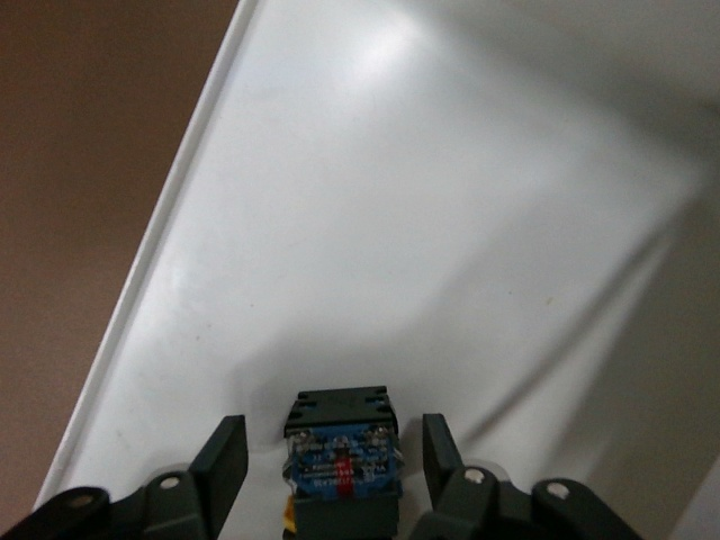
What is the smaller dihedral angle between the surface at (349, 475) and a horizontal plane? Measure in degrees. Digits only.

14

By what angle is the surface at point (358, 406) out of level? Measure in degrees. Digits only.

88

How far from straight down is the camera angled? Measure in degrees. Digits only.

7

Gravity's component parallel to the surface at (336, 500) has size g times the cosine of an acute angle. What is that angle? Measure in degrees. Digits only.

83

